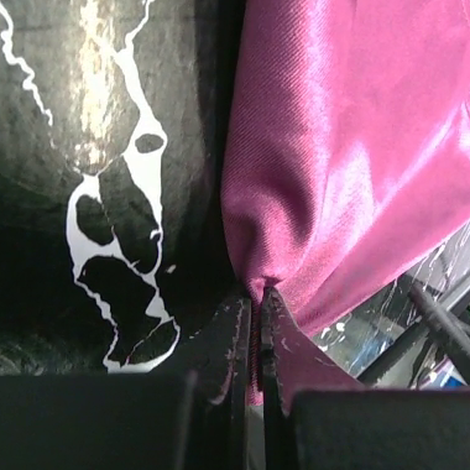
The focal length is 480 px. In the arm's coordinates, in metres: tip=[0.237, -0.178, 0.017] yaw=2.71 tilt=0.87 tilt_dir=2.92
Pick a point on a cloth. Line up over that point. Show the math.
Cloth: at (393, 42)
Spot straight below the gripper: (236, 279)
Gap right in the picture ≈ 0.071 m
Gap up in the picture ≈ 0.058 m
Picture right, in the arm's axes = (cos(yaw), sin(yaw)) = (cos(2.71), sin(2.71)) = (-0.908, 0.418)
Picture up, in the arm's axes = (-sin(yaw), cos(yaw)) = (-0.418, -0.908)
Move = gap right × picture right + gap up × picture up = 0.071 × (-0.908, 0.418) + 0.058 × (-0.418, -0.908) = (-0.089, -0.023) m
Goal = tip + move = (0.237, -0.178) + (-0.089, -0.023) = (0.148, -0.201) m
Length of the move = √((-0.089)² + (-0.023)²) = 0.092 m
Already lined up (within 0.02 m)? 0.092 ≥ 0.02, so no
